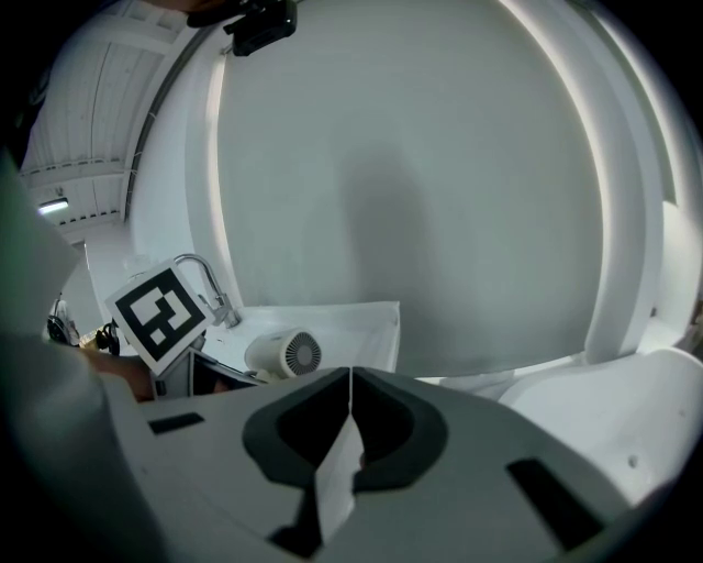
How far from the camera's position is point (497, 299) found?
0.380 m

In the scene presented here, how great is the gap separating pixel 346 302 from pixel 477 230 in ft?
1.395

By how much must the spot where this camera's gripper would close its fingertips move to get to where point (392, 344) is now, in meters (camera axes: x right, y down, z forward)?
(0.074, 0.052, 0.160)

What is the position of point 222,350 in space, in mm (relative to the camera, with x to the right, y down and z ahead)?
(-364, 189, 374)

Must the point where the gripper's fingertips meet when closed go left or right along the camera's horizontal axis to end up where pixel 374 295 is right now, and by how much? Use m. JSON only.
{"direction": "right", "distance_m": 0.070}

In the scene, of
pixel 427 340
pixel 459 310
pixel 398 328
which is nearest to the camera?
pixel 398 328

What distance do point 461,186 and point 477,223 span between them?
0.331ft

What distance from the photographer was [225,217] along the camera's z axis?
0.598 m

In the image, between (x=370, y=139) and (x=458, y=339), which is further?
(x=458, y=339)

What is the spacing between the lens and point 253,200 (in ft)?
1.734

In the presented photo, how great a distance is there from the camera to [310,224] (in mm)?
487

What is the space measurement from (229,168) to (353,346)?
0.836 metres

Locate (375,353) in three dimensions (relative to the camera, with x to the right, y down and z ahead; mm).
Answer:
(39, 123, 273)

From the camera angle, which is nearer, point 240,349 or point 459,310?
point 240,349

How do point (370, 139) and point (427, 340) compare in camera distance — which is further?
point (427, 340)

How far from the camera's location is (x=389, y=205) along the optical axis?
0.403m

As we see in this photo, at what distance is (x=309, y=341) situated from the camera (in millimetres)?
191

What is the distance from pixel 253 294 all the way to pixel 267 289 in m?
0.104

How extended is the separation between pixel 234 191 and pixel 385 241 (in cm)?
64.1

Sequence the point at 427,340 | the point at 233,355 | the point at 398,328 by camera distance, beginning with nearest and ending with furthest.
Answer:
the point at 398,328 < the point at 233,355 < the point at 427,340

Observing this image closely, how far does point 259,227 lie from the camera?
21.72 inches

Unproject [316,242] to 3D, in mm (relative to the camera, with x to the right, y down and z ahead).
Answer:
(-111, -124, 496)

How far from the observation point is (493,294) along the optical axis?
0.380 m

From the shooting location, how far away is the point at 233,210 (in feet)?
1.882

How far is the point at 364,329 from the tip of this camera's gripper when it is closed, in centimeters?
23.9

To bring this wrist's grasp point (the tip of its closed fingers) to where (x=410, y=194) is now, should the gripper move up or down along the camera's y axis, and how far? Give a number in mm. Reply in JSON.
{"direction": "up", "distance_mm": 277}

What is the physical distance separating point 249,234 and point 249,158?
0.298 meters
